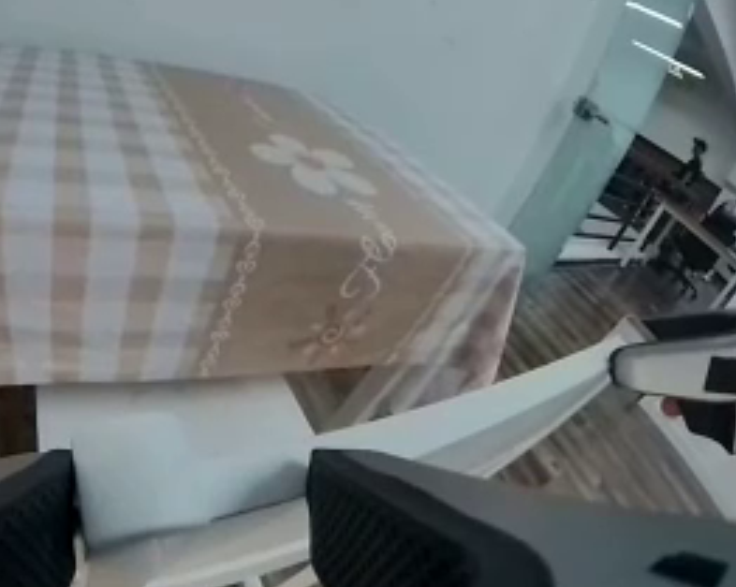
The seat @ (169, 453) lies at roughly 8.7 centimetres from the camera.
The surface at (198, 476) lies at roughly 9.0 centimetres from the camera.
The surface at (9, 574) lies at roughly 5.1 centimetres from the camera.
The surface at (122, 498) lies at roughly 7.8 centimetres from the camera.
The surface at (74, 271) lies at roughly 29.1 centimetres from the camera.
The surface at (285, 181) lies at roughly 48.2 centimetres from the camera.
